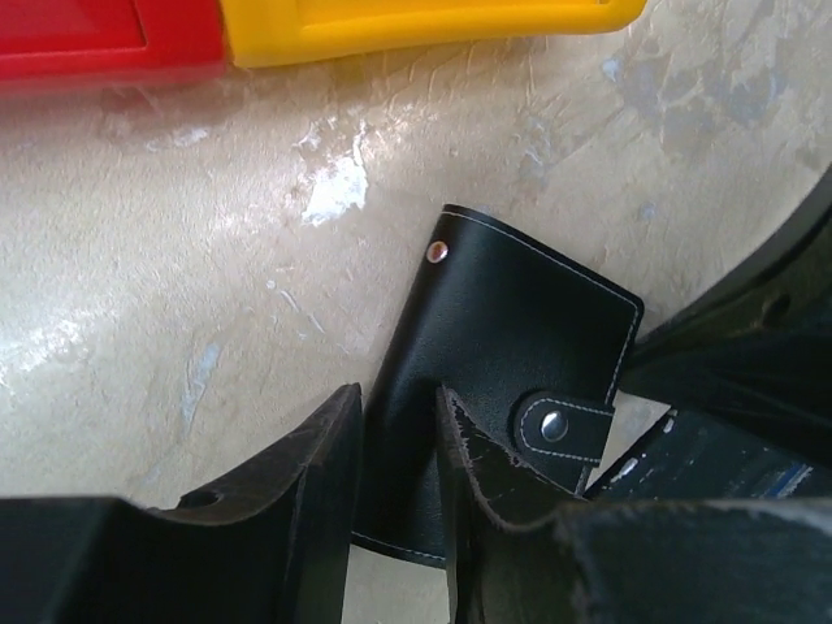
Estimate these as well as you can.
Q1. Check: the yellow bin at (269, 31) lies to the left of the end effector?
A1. yep

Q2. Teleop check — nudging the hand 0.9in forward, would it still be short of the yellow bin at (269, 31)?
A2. yep

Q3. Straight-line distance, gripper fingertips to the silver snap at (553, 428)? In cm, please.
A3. 5.1

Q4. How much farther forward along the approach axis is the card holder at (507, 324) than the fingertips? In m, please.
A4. 0.021

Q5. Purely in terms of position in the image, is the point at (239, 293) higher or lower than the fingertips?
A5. higher

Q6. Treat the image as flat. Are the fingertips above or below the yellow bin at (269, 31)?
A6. below

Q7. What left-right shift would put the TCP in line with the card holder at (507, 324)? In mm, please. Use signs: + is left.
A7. -34

